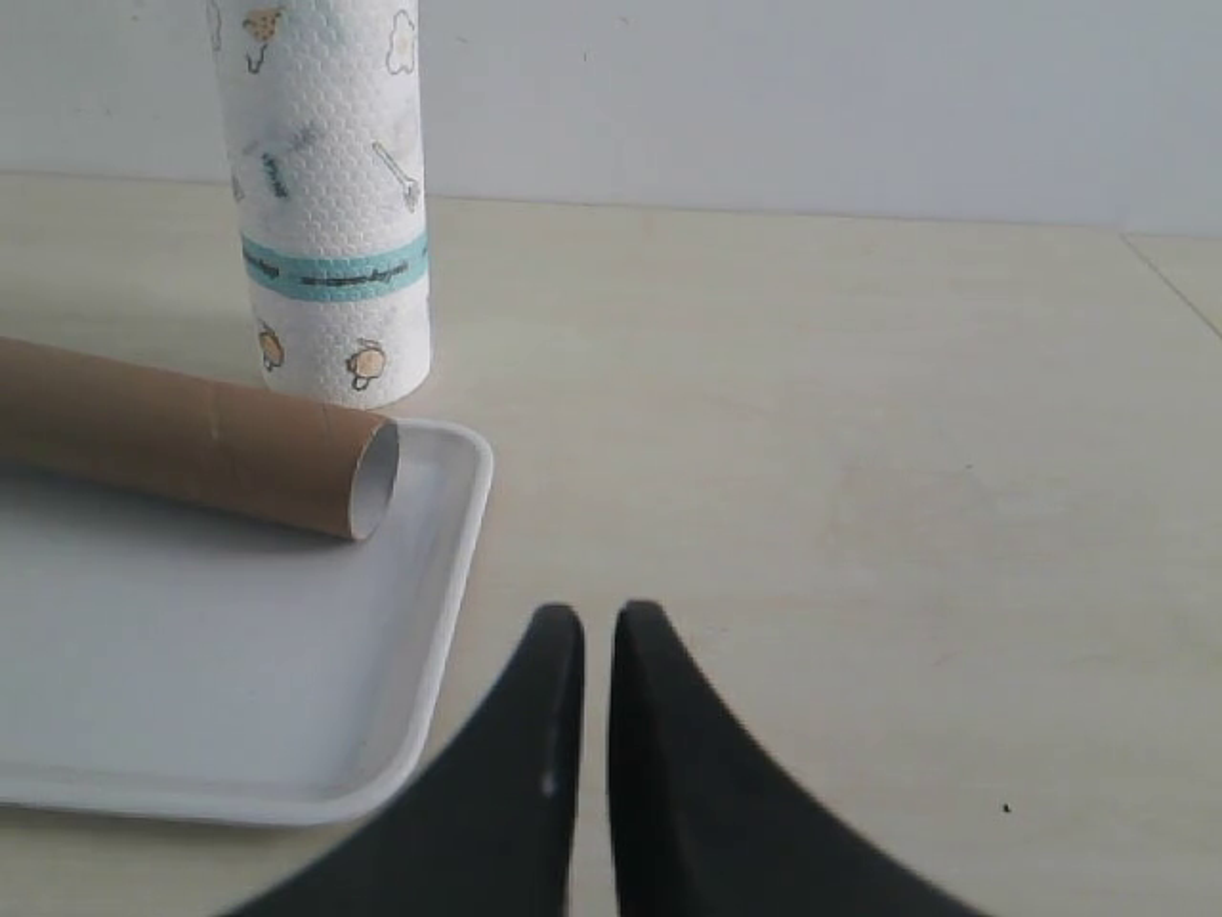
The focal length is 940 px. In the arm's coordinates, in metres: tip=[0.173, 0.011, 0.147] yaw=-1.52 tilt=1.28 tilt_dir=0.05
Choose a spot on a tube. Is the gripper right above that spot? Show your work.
Tube: pixel (193, 434)
Going straight down, the gripper lands: below the image
Offset right in the image ≈ -0.152 m
Offset up in the image ≈ 0.205 m
Image right, in the arm's axes = (cos(yaw), sin(yaw)) = (cos(-1.52), sin(-1.52)) = (0.051, -0.999)
Image up, in the arm's axes = (-sin(yaw), cos(yaw)) = (0.999, 0.051)
Move = offset right × image right + offset up × image up = -0.152 × (0.051, -0.999) + 0.205 × (0.999, 0.051) = (0.197, 0.162) m
New position = tip + move = (0.173, 0.011) + (0.197, 0.162) = (0.370, 0.173) m
Length of the move = √(0.197² + 0.162²) = 0.255 m
Lined up (within 0.02 m)? 0.255 ≥ 0.02, so no
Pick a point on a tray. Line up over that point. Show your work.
Tray: pixel (411, 709)
Going straight down, the gripper lands: below the image
Offset right in the image ≈ -0.060 m
Offset up in the image ≈ 0.113 m
Image right, in the arm's axes = (cos(yaw), sin(yaw)) = (cos(-1.52), sin(-1.52)) = (0.051, -0.999)
Image up, in the arm's axes = (-sin(yaw), cos(yaw)) = (0.999, 0.051)
Move = offset right × image right + offset up × image up = -0.060 × (0.051, -0.999) + 0.113 × (0.999, 0.051) = (0.110, 0.066) m
New position = tip + move = (0.173, 0.011) + (0.110, 0.066) = (0.283, 0.077) m
Length of the move = √(0.110² + 0.066²) = 0.128 m
Lined up to begin with (within 0.02 m)? 0.128 ≥ 0.02, so no
